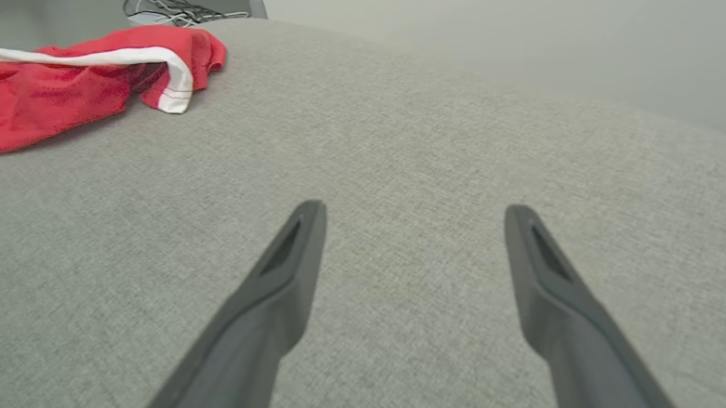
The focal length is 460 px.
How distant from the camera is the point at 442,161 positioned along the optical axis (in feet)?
0.85

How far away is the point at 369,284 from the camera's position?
0.20 meters

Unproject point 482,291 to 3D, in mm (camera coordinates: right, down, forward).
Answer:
(50, 36, 184)

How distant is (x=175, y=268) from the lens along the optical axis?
0.731 feet

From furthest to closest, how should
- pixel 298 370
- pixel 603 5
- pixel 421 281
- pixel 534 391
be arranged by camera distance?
1. pixel 603 5
2. pixel 421 281
3. pixel 298 370
4. pixel 534 391

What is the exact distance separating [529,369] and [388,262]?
75mm

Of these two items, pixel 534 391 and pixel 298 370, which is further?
pixel 298 370

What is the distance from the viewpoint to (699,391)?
13.9 centimetres

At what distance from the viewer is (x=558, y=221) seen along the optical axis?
0.21 m

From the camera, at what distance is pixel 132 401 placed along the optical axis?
0.18 meters

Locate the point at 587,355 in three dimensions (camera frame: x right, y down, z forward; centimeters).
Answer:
(3.5, 2.4, 6.7)

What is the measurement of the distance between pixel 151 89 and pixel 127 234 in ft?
0.52

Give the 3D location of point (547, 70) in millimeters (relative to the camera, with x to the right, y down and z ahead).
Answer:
(260, -190, 611)

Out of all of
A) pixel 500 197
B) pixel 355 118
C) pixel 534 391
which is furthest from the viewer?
pixel 355 118

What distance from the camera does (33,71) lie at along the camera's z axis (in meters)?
0.34

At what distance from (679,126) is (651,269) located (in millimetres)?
157

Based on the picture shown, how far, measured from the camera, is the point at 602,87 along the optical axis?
0.56 metres

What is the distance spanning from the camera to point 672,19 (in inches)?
18.25

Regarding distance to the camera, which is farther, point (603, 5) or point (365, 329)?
point (603, 5)

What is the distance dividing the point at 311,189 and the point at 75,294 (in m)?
0.12

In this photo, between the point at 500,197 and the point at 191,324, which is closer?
the point at 191,324

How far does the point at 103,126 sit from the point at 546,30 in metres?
0.52

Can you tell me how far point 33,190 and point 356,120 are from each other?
202 millimetres
